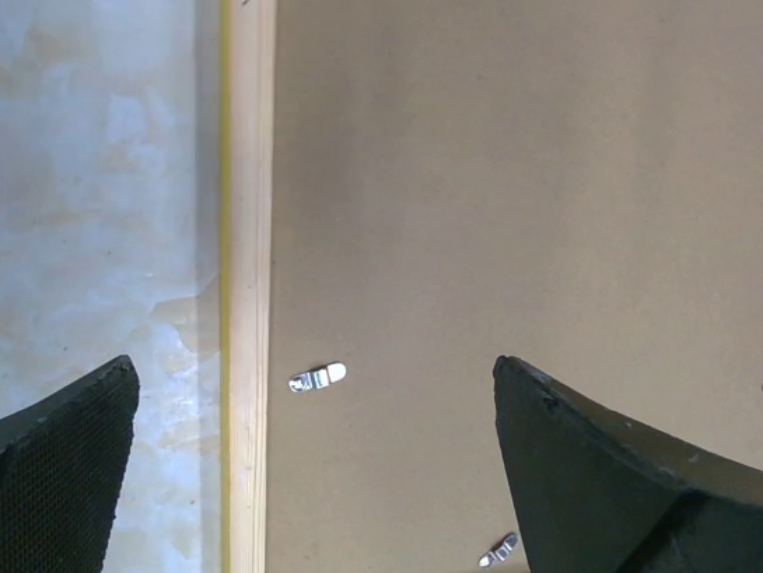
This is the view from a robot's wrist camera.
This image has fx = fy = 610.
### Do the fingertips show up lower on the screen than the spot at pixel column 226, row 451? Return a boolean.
false

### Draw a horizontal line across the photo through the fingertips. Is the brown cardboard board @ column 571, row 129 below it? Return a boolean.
false

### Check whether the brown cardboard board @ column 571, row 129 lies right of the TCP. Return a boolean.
true

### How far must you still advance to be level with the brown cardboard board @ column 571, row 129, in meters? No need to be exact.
0.14 m

